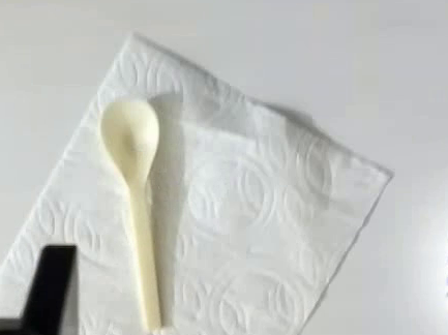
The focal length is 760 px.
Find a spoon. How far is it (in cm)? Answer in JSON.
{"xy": [127, 124], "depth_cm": 46.1}
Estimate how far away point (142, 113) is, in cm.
45.9
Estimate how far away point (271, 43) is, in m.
0.457
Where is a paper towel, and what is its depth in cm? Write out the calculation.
Pixel: (261, 189)
Endpoints: (53, 173), (308, 314)
Apparent size = √((308 − 53)² + (314 − 173)²) = 291 px
Physical size ≈ 17.9 cm
Distance = focal length × physical size / apparent size = 760 × 17.9 / 291 = 46.7 cm
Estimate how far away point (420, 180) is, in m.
0.457
